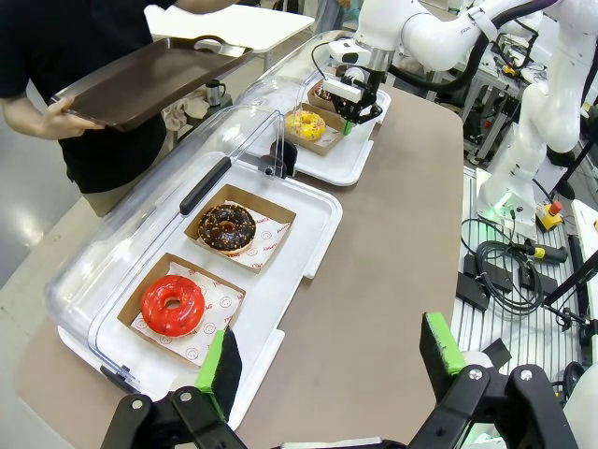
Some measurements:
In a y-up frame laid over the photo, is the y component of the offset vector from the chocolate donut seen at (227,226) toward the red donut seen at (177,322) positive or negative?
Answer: Negative
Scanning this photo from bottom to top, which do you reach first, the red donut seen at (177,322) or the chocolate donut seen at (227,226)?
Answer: The red donut
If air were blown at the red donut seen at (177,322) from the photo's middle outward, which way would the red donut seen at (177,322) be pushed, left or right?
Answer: Left
